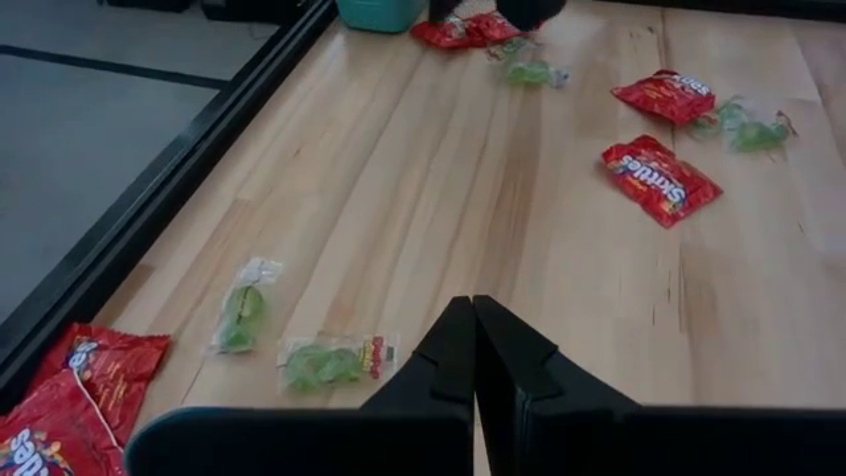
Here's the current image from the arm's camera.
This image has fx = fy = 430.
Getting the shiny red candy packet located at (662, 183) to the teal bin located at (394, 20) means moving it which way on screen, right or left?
Left.
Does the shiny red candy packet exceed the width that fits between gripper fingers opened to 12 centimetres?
No.
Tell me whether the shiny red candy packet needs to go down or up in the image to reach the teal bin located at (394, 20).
Up.
